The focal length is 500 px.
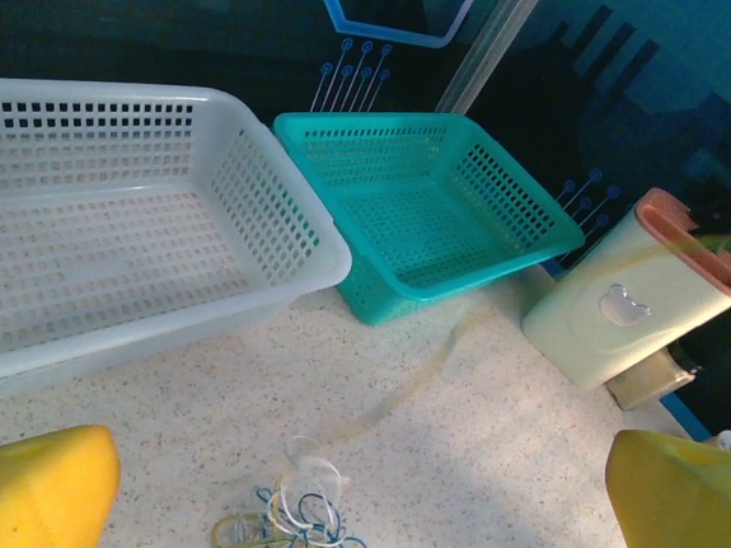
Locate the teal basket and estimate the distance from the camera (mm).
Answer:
(455, 135), 727 mm

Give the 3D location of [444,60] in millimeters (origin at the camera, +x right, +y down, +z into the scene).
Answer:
(128, -348, 806)

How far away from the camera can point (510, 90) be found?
0.813 meters

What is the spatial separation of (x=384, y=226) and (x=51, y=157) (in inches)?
14.80

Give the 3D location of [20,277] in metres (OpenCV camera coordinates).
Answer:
(-0.282, 0.003, 0.394)

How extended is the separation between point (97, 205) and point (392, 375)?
33.6cm

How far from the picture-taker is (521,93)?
798 mm

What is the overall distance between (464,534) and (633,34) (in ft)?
2.135

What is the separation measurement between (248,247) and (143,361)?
157 millimetres

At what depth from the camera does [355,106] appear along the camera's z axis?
781mm

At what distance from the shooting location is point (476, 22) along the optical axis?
77.6 cm

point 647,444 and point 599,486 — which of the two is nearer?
point 647,444

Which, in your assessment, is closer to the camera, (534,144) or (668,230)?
(668,230)

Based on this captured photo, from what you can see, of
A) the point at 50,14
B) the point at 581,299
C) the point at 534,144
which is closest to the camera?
the point at 50,14

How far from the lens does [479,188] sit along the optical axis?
2.399ft

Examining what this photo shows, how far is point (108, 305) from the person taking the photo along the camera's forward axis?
1.351ft

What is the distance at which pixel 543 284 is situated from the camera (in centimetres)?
72.3

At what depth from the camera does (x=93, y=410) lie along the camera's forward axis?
1.183 feet
